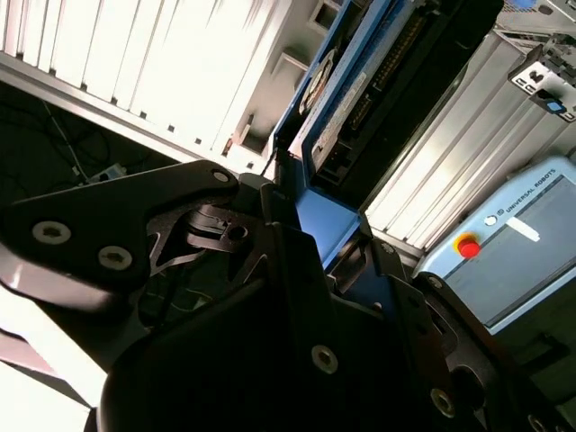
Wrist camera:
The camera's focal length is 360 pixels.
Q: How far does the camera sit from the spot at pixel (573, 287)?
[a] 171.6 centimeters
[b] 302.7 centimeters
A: [a]
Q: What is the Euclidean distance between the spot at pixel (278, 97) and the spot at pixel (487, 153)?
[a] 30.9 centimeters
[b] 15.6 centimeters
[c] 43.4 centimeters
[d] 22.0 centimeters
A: [a]
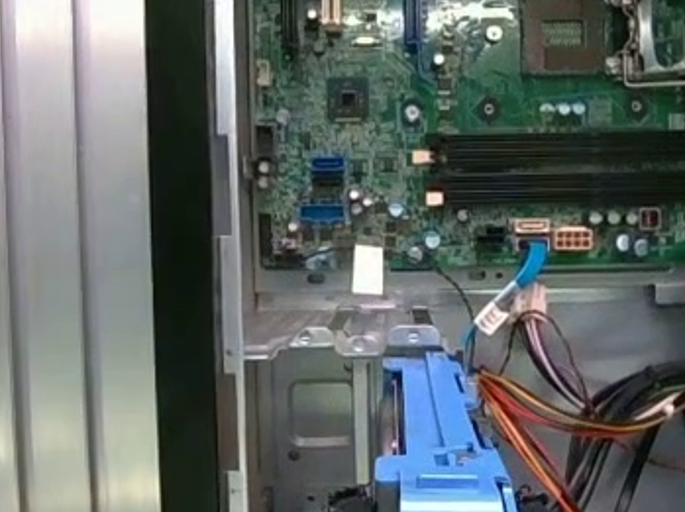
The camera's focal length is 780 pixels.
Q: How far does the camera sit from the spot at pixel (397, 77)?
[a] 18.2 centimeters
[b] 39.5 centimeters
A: [b]
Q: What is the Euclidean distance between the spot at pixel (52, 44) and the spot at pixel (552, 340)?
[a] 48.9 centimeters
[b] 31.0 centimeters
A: [b]
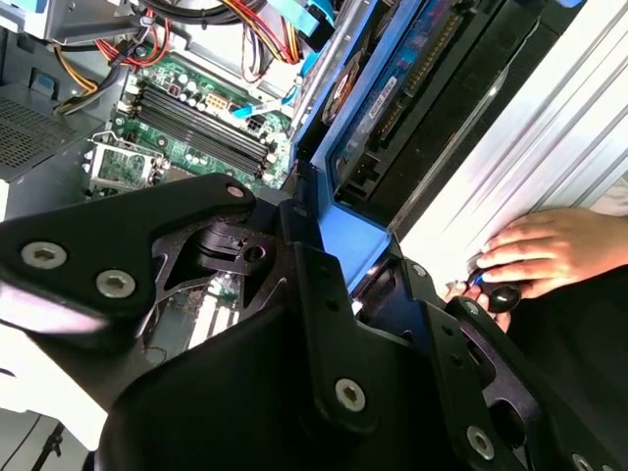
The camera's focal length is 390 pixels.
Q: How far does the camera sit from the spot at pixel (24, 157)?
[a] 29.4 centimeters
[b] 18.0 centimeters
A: [a]
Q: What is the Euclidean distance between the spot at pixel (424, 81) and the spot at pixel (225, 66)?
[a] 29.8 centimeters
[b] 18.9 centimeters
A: [a]
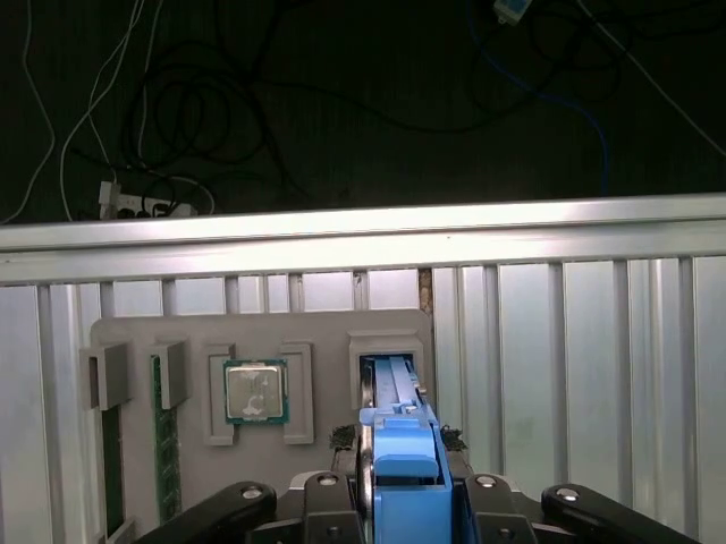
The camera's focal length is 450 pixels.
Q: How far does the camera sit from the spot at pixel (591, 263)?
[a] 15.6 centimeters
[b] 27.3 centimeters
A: [b]
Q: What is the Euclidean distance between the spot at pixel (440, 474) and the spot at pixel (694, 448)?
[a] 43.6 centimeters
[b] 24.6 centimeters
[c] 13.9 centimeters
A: [b]
